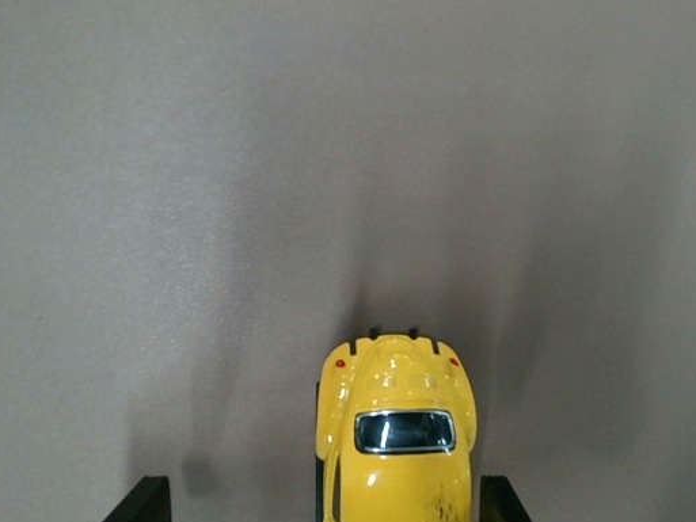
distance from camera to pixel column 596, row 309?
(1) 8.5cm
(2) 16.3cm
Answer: 2
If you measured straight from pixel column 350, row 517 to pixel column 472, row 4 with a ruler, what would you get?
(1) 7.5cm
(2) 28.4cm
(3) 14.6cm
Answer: 3
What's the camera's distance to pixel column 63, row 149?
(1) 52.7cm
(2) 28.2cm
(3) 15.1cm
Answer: 3
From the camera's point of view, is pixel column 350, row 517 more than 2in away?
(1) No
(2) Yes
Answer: 2
